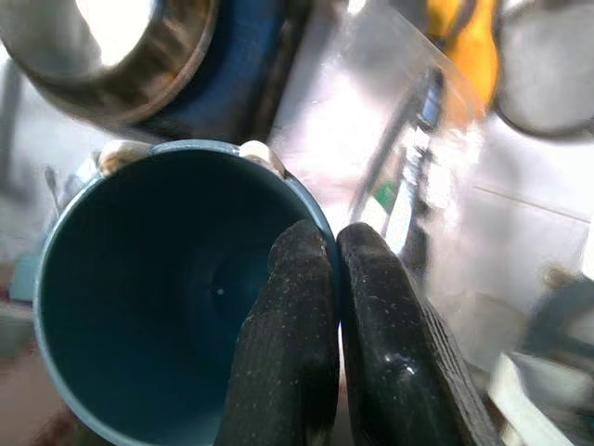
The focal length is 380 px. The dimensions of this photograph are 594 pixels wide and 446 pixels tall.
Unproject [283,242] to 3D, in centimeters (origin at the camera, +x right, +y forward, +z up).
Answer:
(-0.3, 8.4, -0.6)

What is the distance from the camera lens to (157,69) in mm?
406

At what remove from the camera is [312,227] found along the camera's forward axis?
89mm

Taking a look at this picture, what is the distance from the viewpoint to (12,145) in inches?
20.12

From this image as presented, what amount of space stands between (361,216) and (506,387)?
26.5 centimetres

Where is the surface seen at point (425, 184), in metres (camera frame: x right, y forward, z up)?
(0.106, 0.312, 0.027)

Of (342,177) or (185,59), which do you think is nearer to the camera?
(185,59)

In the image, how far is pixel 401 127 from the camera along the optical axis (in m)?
0.407

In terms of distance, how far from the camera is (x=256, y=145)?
0.324ft

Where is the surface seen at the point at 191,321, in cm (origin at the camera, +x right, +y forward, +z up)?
(-4.6, 16.1, -4.5)

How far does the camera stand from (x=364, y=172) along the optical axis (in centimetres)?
48.1

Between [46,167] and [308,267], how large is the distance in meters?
0.575

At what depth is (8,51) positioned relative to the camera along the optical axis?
0.441 metres

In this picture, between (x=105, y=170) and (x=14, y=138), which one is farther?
(x=14, y=138)

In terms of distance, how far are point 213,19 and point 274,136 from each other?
0.495 feet

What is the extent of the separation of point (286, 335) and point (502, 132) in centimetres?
53.5

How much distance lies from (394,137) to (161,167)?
13.92 inches

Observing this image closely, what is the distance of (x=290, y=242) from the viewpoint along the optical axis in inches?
3.17

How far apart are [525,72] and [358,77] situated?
8.09 inches

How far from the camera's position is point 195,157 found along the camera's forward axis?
0.103 m

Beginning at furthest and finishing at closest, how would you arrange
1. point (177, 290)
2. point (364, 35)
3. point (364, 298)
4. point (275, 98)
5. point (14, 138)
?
point (14, 138) → point (275, 98) → point (364, 35) → point (177, 290) → point (364, 298)

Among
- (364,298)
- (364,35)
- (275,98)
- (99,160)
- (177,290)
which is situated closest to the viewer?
(364,298)
